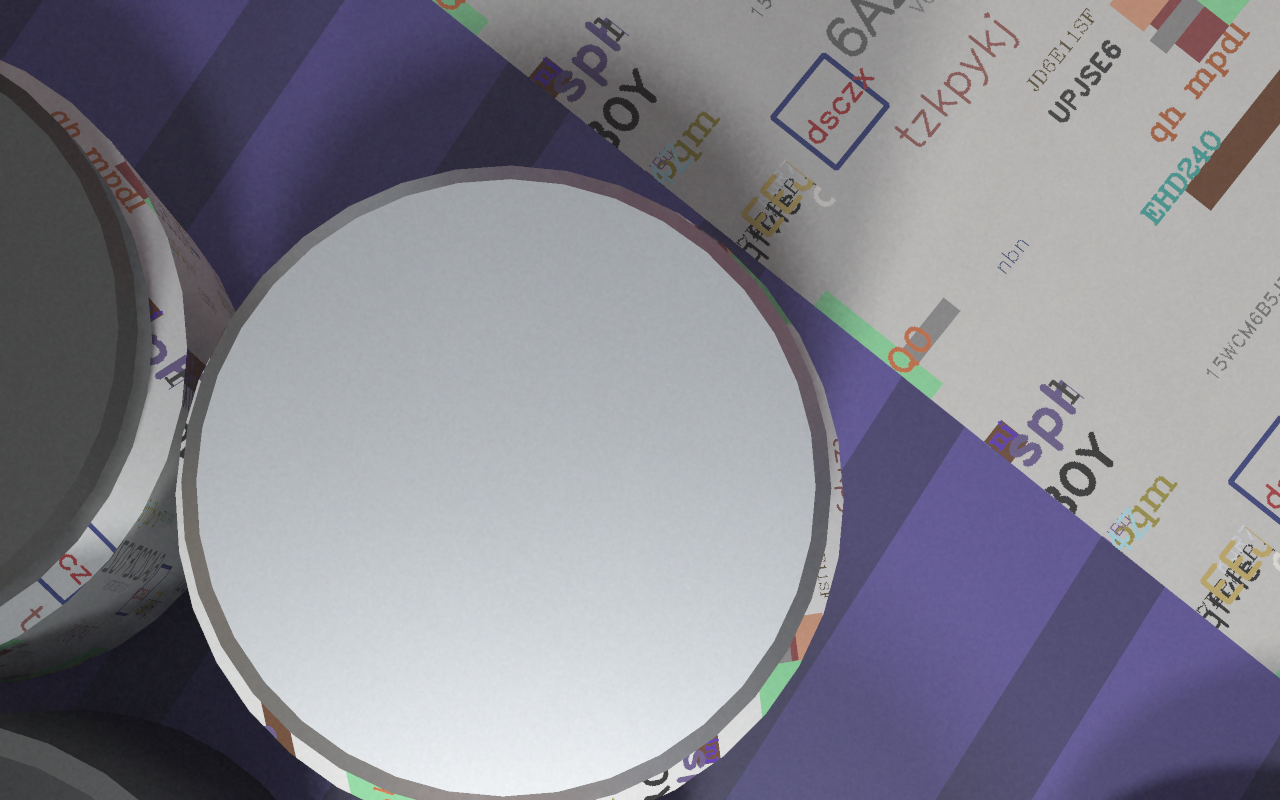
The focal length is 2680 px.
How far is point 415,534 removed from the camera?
1.006 ft

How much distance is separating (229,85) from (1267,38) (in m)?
0.166

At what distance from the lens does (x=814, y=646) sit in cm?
41.8

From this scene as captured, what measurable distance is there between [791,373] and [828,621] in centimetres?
11.6

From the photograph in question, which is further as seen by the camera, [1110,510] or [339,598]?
[1110,510]

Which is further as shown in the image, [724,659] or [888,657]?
[888,657]

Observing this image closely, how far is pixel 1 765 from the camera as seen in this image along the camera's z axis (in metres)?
0.409

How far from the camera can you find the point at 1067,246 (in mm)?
426

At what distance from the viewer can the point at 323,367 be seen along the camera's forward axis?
1.012 feet

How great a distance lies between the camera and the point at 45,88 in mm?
343

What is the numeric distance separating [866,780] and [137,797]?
14.2 centimetres

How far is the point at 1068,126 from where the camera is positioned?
42.8 cm

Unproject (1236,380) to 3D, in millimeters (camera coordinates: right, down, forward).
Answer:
(94, -3, 424)

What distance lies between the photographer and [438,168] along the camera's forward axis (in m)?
0.425

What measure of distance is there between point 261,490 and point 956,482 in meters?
0.148

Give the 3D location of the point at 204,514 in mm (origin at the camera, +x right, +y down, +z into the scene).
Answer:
(-50, 13, 306)

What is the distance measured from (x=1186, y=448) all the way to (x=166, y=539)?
16.1 centimetres

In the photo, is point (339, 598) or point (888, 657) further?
point (888, 657)

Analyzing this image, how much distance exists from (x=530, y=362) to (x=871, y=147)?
5.21 inches

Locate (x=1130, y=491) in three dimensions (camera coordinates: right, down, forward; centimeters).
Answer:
(7.7, 1.4, 42.2)

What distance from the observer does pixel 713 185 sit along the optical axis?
425 mm
